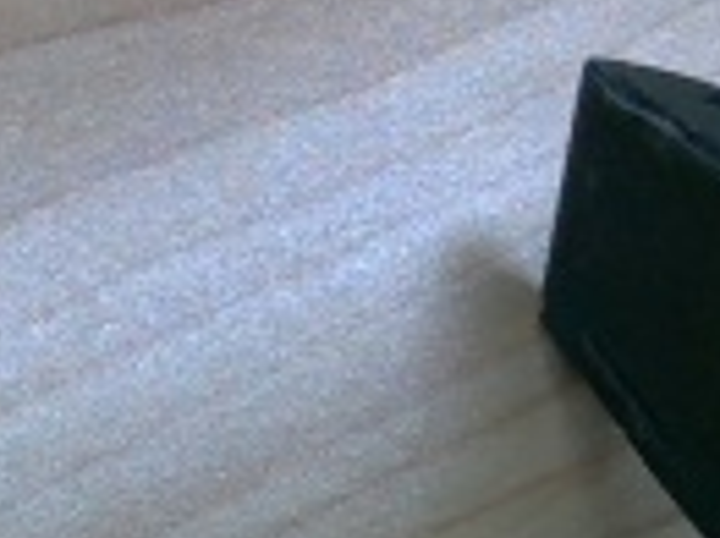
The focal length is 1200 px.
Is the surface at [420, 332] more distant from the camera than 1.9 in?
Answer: yes
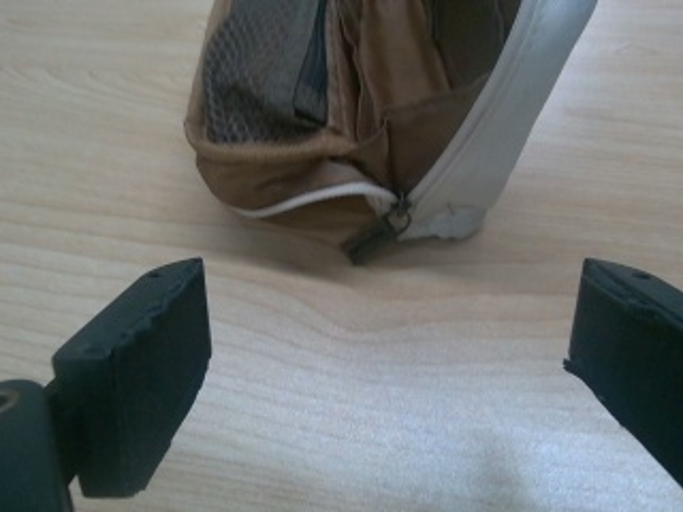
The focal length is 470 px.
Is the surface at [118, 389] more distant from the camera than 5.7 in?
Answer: no
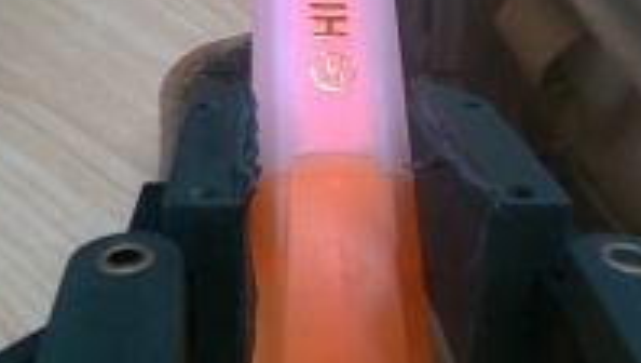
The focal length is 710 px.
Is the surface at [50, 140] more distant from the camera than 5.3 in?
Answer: yes
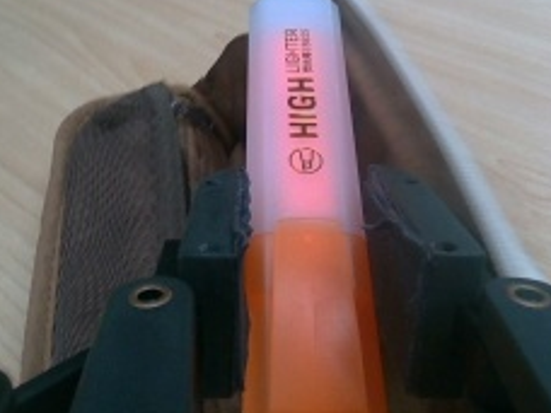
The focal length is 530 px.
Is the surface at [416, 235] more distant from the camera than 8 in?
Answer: no
